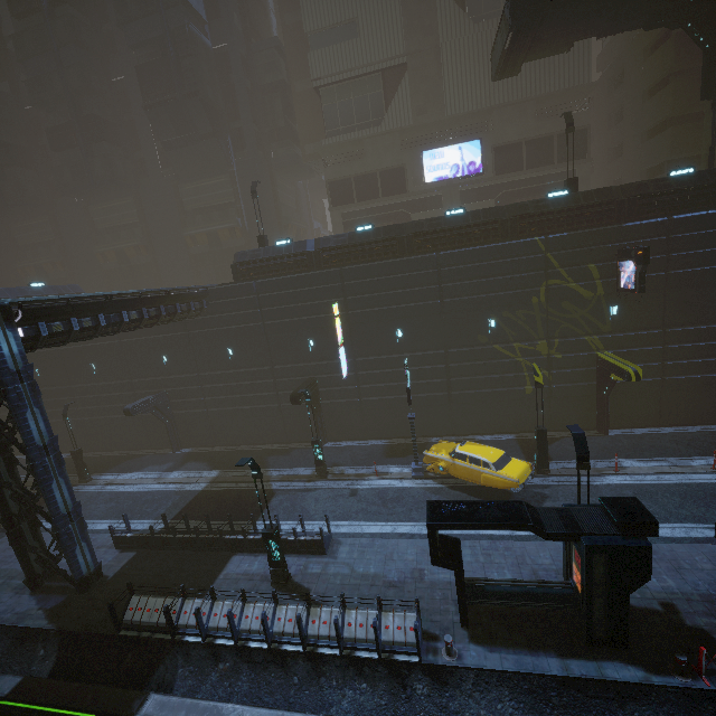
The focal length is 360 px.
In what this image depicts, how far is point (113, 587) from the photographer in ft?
49.2

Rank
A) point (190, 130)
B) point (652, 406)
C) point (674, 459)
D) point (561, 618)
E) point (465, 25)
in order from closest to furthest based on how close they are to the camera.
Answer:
1. point (561, 618)
2. point (674, 459)
3. point (652, 406)
4. point (465, 25)
5. point (190, 130)

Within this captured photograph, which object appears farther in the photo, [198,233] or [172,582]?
[198,233]

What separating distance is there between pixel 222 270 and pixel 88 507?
1011 inches

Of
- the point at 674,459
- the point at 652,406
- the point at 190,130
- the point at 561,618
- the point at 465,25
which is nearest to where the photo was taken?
the point at 561,618

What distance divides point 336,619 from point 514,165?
36.8 meters

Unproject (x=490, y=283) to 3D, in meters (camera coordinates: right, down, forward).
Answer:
(7.86, -4.41, 21.23)

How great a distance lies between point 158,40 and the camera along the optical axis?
3284cm

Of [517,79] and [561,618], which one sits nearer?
[561,618]

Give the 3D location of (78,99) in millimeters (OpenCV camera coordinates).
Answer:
(-28191, -26157, 36156)

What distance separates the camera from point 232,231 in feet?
124

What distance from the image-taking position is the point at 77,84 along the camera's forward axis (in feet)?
114

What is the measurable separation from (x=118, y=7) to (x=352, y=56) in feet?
71.2

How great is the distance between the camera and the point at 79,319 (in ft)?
51.9

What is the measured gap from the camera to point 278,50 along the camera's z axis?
37469mm

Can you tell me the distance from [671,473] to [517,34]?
78.4 ft

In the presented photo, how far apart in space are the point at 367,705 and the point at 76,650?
35.5ft

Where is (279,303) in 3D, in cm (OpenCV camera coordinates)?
(-530, -365, 2406)

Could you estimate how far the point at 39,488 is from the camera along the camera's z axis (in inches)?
541

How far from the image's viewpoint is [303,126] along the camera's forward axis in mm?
38094

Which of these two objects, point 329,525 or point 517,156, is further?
point 517,156

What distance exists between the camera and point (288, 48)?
3659 centimetres

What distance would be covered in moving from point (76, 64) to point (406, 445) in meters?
46.8
